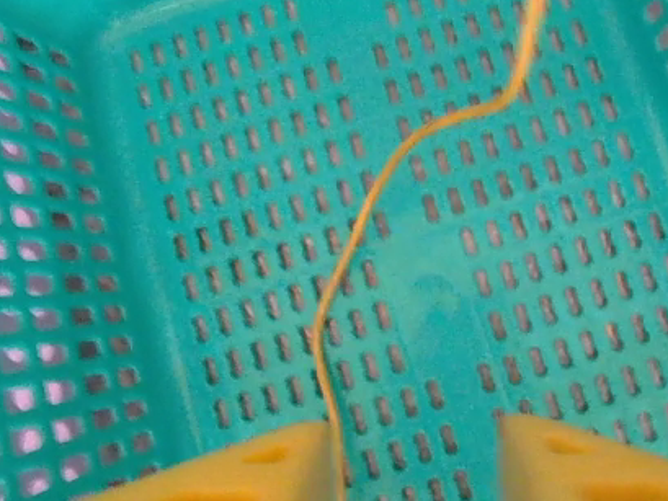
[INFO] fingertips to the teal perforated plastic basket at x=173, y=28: 20 centimeters
